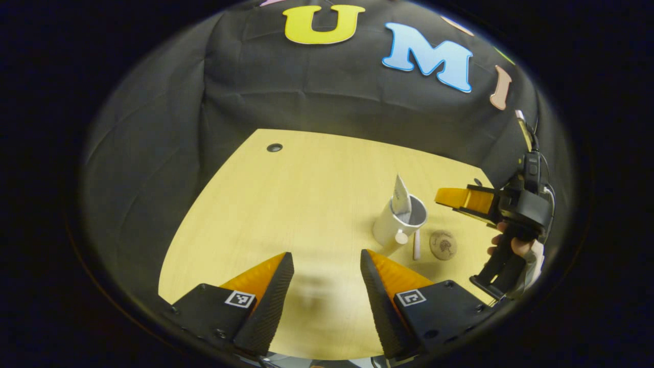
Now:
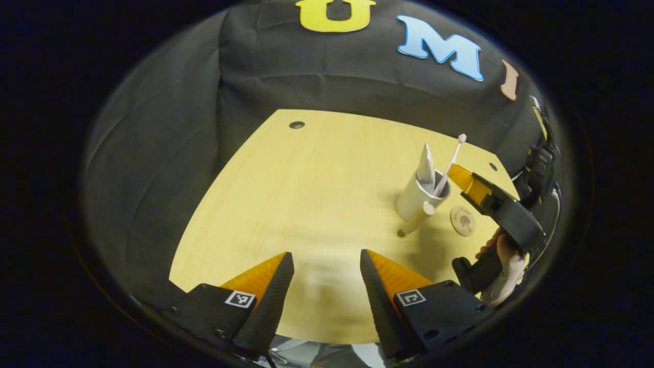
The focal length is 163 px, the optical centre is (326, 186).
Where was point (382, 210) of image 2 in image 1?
[359, 235]
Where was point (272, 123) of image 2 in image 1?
[251, 144]
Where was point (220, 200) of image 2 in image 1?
[200, 223]
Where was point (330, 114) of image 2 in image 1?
[310, 133]
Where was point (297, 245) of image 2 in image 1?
hidden
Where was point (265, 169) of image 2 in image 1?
[243, 192]
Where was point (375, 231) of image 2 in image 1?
[352, 256]
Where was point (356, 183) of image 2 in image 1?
[333, 207]
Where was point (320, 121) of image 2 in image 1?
[298, 144]
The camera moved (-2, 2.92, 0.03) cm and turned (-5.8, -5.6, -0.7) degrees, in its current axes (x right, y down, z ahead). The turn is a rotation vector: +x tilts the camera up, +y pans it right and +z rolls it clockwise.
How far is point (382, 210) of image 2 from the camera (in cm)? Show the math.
In image 1: (359, 235)
Lens distortion: too large to triangulate
Estimated depth ≈ 37.0 cm
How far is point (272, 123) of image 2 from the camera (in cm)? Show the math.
In image 1: (251, 144)
Lens distortion: too large to triangulate
Estimated depth ≈ 58.9 cm
